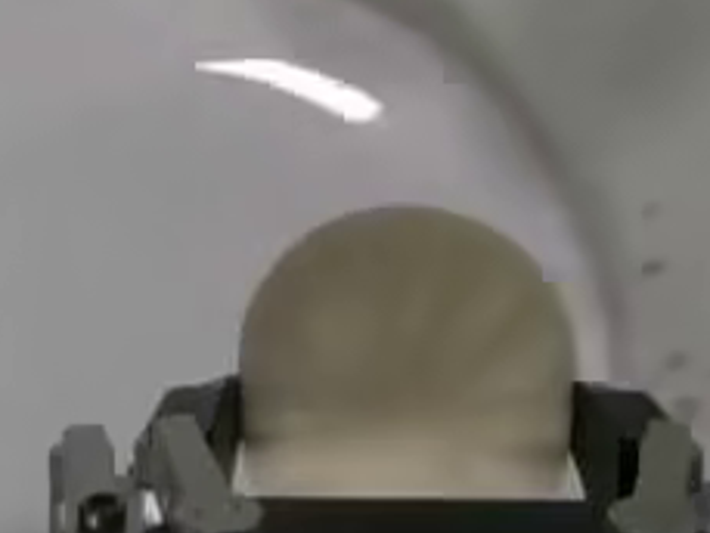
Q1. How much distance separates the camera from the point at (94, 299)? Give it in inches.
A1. 14.9

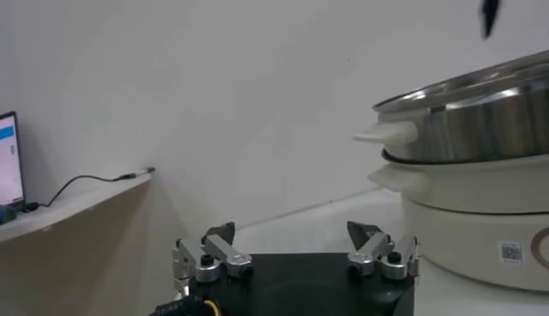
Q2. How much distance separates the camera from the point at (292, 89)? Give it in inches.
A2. 27.0

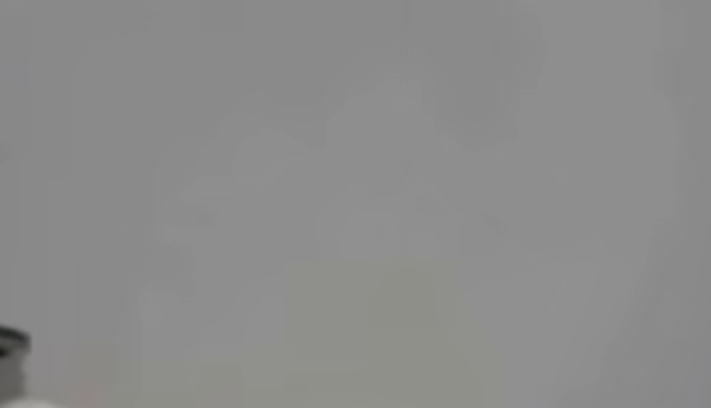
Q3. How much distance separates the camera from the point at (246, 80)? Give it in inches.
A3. 25.5

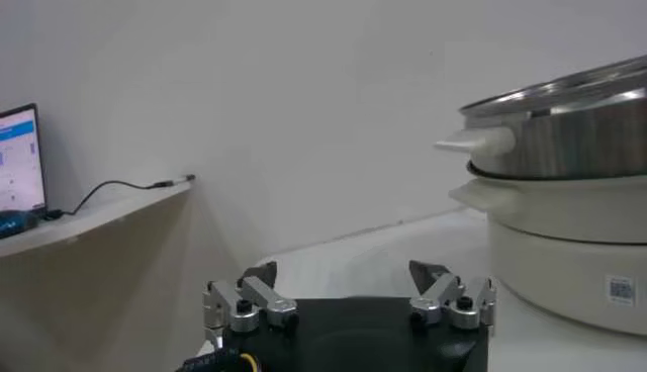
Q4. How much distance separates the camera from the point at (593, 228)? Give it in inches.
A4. 10.7

